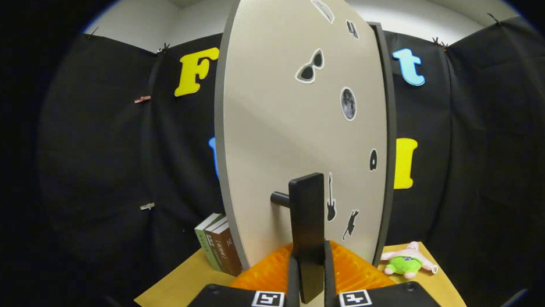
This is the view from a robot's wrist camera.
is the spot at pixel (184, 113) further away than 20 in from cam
Yes

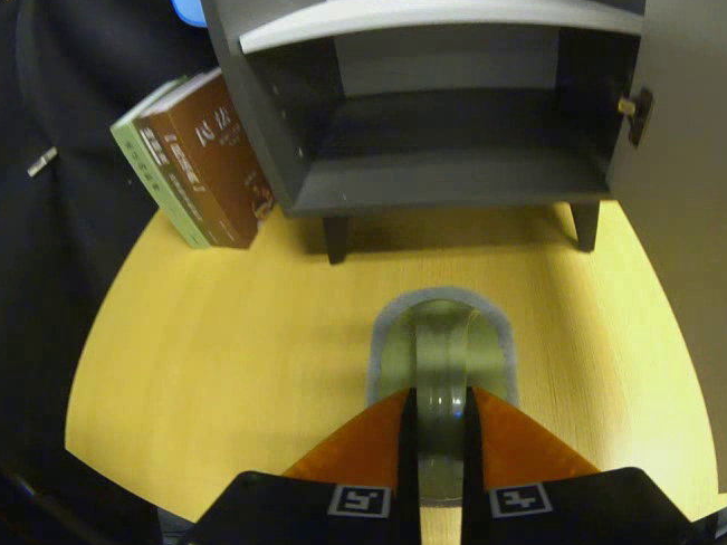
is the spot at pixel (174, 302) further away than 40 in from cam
No

